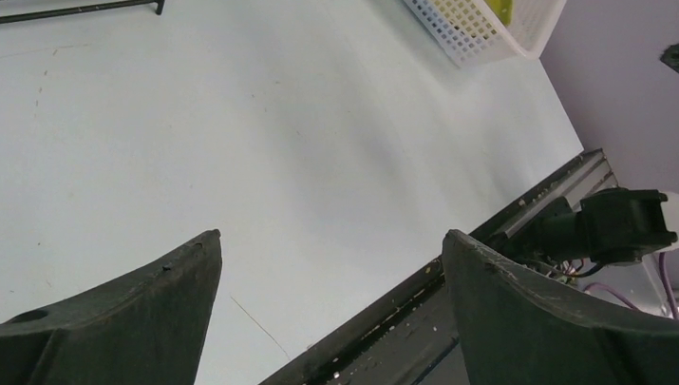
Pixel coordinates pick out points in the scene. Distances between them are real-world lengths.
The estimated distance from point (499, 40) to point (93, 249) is 493 mm.
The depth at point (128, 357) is 84 mm.
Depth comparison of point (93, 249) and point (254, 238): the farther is point (254, 238).
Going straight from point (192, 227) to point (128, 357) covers 263 mm.
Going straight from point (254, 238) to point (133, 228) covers 98 mm.
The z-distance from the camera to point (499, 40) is 508 mm.
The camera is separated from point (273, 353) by 346 mm.
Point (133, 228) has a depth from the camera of 312 mm.
